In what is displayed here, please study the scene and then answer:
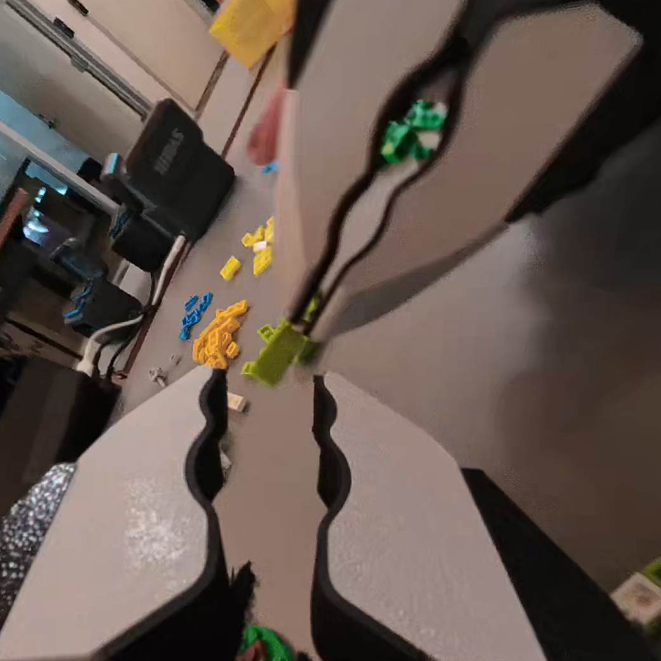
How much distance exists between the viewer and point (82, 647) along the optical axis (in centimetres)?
5.4

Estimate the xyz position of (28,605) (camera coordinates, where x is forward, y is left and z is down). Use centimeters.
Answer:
(5.8, 4.0, 3.6)

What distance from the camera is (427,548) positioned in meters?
0.076

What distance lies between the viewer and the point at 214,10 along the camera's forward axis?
5118mm

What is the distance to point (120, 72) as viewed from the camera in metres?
4.234

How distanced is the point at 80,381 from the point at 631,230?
382mm

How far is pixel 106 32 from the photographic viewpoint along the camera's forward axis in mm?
4280

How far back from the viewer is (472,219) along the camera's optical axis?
0.429 ft

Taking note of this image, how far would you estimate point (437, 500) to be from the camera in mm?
86

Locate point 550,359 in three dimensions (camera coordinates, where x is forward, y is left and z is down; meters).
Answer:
(0.165, -0.065, 0.011)

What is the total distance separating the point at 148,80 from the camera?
4.427m

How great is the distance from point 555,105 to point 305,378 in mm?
152

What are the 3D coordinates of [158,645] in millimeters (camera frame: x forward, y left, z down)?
(58, 22, 41)

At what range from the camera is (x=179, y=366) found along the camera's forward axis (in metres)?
0.364
